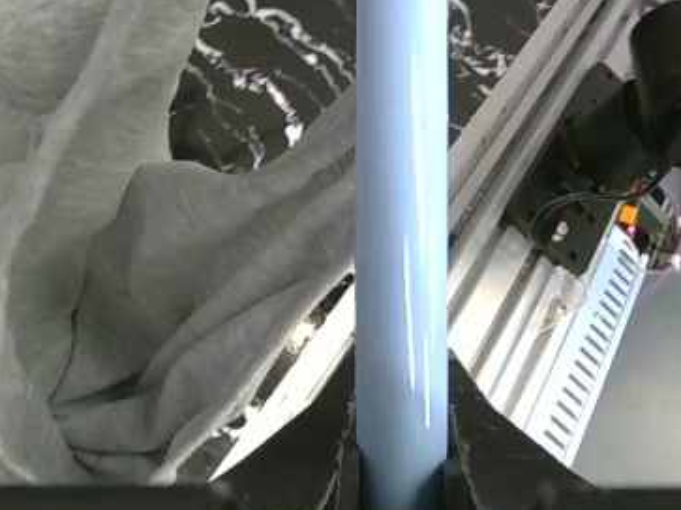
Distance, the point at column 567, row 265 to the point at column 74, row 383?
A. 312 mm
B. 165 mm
A.
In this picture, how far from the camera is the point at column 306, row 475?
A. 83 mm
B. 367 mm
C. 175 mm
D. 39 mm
A.
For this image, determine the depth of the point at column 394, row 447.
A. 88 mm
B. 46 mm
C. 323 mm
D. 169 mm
A.
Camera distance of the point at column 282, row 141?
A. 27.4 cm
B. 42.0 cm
B.
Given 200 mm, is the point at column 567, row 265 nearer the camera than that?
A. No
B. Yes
A.
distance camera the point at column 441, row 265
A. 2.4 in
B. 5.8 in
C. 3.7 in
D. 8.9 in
C.
